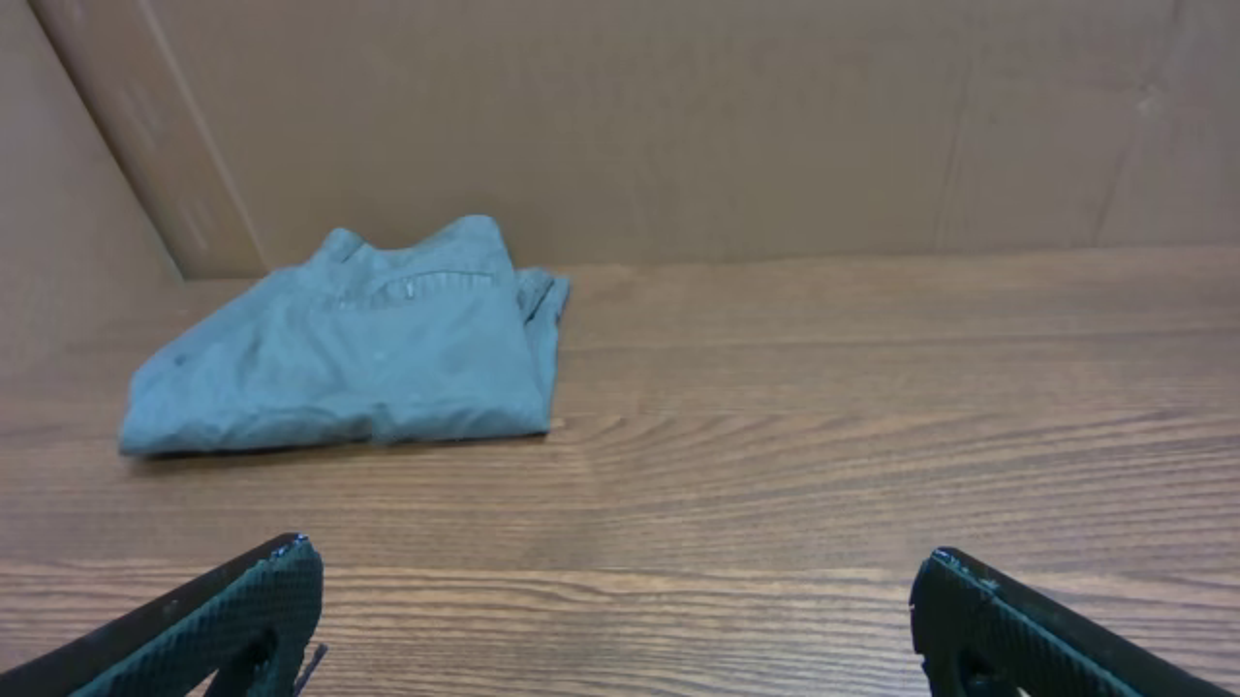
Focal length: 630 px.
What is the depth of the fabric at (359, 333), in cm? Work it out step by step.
Actual size ~ 27.6 cm
Opposite edges: (171, 343), (556, 323)
Apparent size = sqrt((556 - 171)**2 + (343 - 323)**2) = 386 px
Distance = focal length * actual size / apparent size = 630 * 27.6 / 386 = 45.0 cm
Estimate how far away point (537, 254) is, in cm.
61.4
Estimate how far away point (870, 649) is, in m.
0.256
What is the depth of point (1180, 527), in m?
0.297
